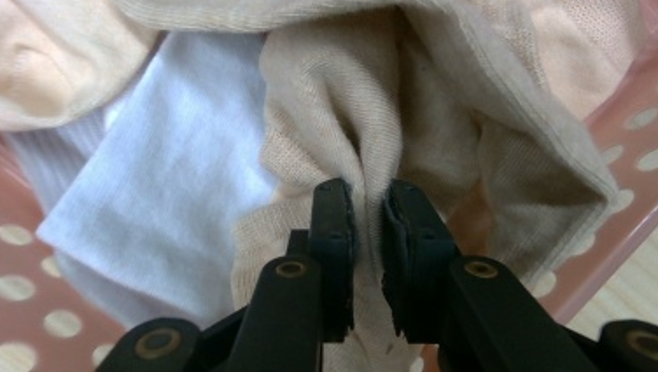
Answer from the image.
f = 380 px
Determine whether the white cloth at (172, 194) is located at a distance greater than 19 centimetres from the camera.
Nope.
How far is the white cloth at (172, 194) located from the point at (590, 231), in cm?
The distance of the white cloth at (172, 194) from the point at (590, 231) is about 10.2 centimetres.
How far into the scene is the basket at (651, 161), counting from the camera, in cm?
Looking through the camera, the basket at (651, 161) is about 10.1 centimetres away.
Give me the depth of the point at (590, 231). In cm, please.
The distance between the lens and the point at (590, 231) is 7.4 centimetres.
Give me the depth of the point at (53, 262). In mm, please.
Seen from the camera, the point at (53, 262) lies at a depth of 113 millimetres.
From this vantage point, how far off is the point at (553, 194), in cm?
The camera is separated from the point at (553, 194) by 6.6 centimetres.
